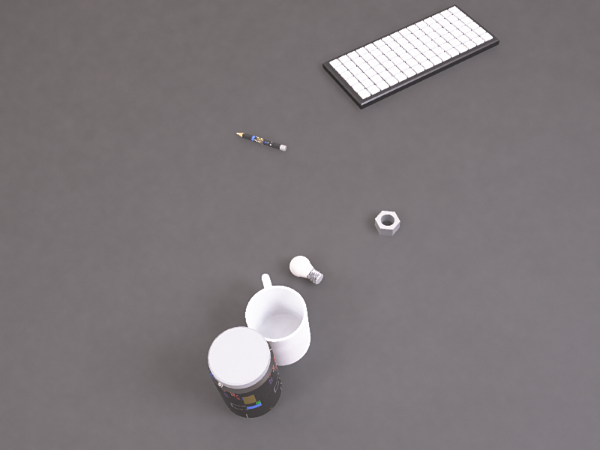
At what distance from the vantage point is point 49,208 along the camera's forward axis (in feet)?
3.19

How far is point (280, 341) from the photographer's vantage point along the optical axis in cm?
73.0

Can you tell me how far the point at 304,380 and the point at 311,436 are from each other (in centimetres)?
7.2

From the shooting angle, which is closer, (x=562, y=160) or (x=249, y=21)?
(x=562, y=160)

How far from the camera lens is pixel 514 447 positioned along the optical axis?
2.343ft

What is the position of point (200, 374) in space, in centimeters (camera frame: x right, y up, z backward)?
(-13.1, -19.8, -79.4)

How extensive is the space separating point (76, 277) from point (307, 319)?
370mm

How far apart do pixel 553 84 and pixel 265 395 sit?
73.8 centimetres

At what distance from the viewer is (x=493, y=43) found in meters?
1.10

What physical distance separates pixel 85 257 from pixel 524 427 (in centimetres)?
65.4

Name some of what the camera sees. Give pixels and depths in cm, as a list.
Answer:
- mug (280,321): 82.5 cm
- bulb (304,269): 84.5 cm
- jar (244,371): 66.9 cm
- nut (388,217): 90.4 cm

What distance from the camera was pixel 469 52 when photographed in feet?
3.57

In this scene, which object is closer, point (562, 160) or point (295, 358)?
point (295, 358)

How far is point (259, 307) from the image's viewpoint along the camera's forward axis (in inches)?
31.15

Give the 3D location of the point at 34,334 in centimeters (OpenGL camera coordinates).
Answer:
(-37.4, -15.4, -84.5)

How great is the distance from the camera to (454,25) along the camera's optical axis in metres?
1.13

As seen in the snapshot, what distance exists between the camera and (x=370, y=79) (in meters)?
1.07

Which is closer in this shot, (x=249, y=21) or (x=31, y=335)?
(x=31, y=335)
